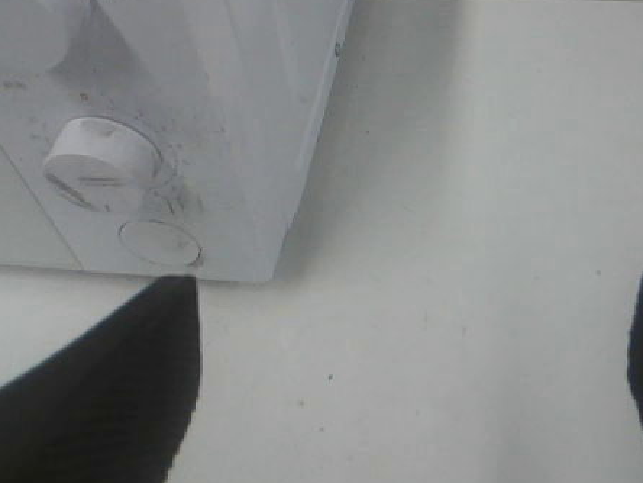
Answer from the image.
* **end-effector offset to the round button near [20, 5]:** left by 4.3 inches, then up by 1.3 inches, then forward by 4.2 inches
